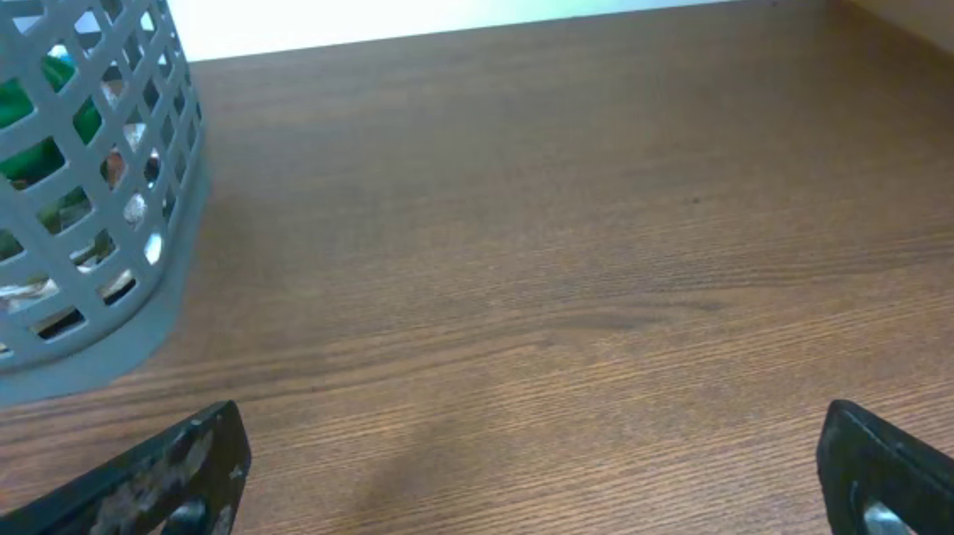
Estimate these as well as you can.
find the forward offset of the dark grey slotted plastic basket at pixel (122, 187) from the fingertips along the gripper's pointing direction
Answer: Estimated 16.1 cm.
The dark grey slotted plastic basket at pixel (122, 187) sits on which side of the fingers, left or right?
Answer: Left, as far as I can tell.
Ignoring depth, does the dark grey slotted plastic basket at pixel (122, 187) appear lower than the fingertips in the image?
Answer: No.
